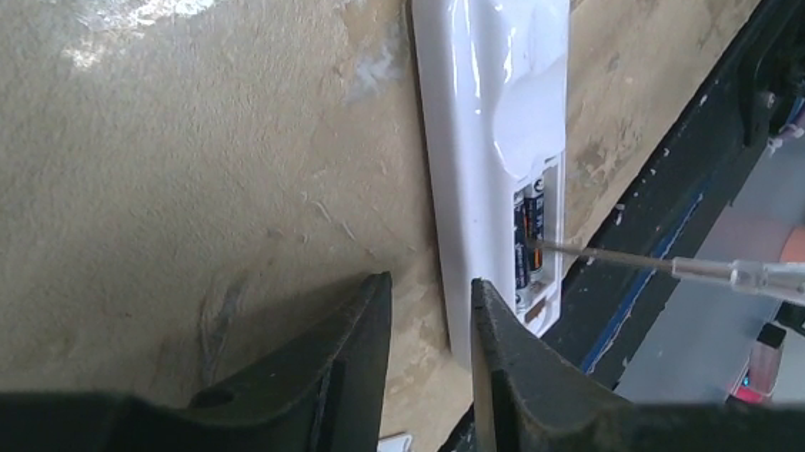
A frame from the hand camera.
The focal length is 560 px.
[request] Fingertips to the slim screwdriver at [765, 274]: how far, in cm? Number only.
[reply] 8.8
